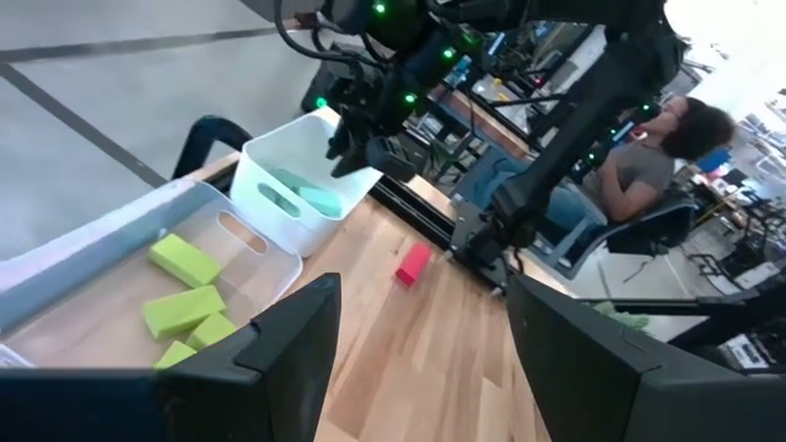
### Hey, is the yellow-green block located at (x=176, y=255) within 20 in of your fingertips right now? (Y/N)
Y

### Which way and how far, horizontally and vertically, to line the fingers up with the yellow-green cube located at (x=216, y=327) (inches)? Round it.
6 in left / 5 in down

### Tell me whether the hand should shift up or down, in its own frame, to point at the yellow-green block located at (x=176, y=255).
down

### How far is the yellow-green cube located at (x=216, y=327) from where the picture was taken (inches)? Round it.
13 in

